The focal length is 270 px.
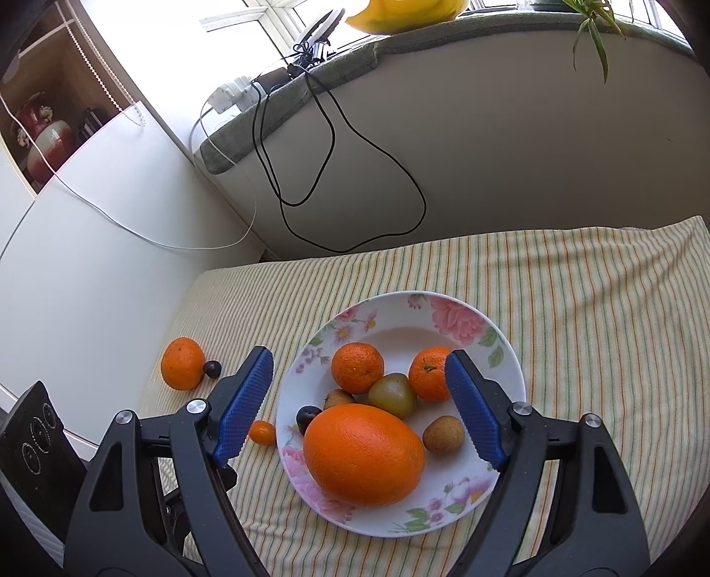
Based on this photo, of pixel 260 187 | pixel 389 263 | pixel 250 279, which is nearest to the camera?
pixel 389 263

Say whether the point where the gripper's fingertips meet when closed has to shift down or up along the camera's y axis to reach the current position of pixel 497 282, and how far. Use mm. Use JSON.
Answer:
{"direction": "up", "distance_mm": 34}

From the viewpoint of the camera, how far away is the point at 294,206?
1.756 ft

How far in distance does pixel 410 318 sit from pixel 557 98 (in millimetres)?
349

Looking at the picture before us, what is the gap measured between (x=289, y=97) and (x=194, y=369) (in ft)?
1.334

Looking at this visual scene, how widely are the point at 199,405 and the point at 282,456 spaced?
0.131 metres

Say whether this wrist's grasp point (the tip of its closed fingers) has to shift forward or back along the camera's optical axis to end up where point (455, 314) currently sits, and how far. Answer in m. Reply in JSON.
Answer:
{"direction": "forward", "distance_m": 0.052}

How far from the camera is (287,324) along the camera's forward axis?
29.7cm

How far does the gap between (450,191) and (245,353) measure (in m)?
0.389

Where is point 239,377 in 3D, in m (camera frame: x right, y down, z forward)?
(-0.042, 0.035, 0.088)

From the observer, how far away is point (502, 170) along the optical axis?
1.148 ft

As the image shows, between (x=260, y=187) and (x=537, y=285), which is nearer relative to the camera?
(x=537, y=285)

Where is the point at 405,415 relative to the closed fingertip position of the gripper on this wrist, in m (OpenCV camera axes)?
(0.031, 0.053, 0.034)

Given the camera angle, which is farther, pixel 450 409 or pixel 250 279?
pixel 250 279

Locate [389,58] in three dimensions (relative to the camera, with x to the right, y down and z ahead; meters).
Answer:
(0.042, -0.283, 0.263)

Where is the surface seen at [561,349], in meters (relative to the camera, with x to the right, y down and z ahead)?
(0.147, 0.050, 0.151)

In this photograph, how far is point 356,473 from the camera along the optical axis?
112 millimetres

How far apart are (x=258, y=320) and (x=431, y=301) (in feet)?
0.721

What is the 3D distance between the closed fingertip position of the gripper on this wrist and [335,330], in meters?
0.096

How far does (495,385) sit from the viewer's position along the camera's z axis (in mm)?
81

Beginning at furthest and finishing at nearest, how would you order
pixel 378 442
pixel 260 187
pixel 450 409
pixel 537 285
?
pixel 260 187, pixel 537 285, pixel 450 409, pixel 378 442

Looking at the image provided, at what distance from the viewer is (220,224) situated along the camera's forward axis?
57.3cm

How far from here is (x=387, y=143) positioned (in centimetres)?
37.4

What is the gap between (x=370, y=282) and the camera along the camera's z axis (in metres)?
0.277

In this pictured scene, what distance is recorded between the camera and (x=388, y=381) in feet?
0.573

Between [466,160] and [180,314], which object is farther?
[180,314]

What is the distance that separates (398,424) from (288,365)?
0.510 feet
